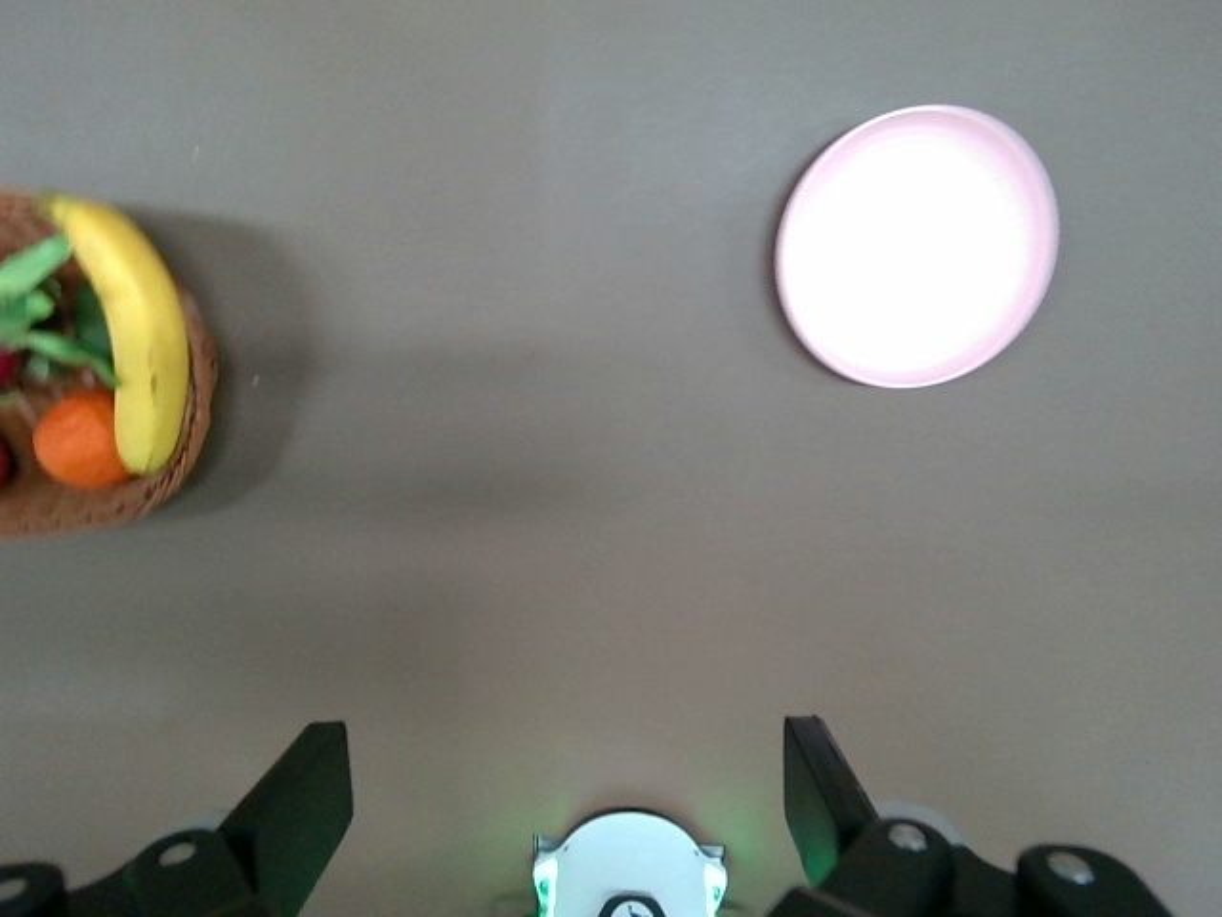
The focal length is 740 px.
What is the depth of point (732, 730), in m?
0.68
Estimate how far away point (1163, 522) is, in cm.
61.1
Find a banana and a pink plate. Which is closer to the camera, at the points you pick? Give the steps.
Banana: pixel (121, 262), depth ≈ 46.4 cm
Pink plate: pixel (919, 230), depth ≈ 54.2 cm
Depths: 46.4 < 54.2
Closer: banana
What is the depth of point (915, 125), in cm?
51.8
